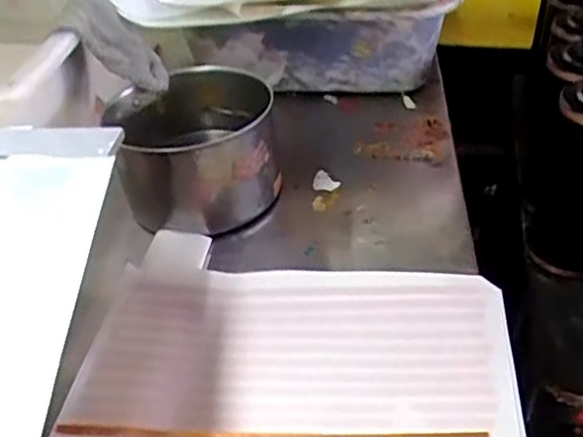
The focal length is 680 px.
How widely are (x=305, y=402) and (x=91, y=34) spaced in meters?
0.382

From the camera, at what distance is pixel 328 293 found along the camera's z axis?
493 mm

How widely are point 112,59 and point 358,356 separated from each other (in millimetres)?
351

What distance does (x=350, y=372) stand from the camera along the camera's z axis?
43.8 cm

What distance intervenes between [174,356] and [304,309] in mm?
96

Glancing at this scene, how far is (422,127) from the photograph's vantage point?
0.704 meters

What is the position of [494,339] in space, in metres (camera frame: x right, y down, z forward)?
(0.132, 0.079, 0.438)

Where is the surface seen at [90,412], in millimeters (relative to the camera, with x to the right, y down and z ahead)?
(-124, 120, 426)

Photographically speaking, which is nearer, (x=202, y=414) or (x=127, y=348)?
(x=202, y=414)

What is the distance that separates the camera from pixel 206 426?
0.414m

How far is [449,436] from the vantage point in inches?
15.25

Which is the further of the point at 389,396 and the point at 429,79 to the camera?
the point at 429,79

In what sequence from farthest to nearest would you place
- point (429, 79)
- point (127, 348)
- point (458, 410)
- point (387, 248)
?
point (429, 79) → point (387, 248) → point (127, 348) → point (458, 410)

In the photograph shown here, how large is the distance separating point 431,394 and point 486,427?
3.9 centimetres

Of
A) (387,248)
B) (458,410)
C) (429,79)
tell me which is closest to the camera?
(458,410)

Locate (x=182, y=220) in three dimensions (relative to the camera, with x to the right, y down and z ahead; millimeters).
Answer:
(-89, 2, 562)

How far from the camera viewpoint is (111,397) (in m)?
0.435

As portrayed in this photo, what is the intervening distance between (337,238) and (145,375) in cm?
18.9

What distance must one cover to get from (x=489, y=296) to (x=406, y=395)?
104mm

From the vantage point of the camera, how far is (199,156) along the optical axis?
1.760ft

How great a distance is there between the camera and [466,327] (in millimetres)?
455

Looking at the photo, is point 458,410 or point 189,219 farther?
point 189,219

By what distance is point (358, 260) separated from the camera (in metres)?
0.533
